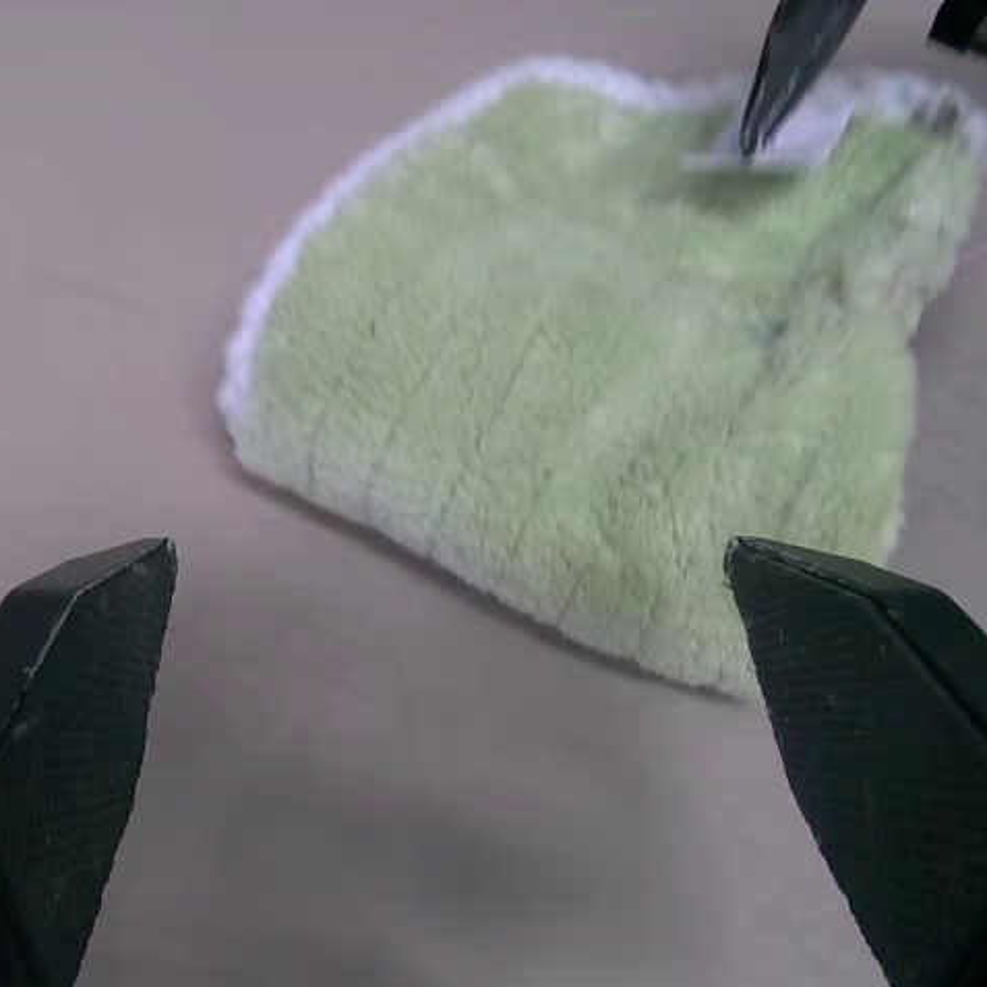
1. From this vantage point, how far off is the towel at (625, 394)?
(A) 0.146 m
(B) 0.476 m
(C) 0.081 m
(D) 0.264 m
(A) 0.146 m
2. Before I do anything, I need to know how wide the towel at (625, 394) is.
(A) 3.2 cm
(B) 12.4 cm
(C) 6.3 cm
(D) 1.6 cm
(B) 12.4 cm
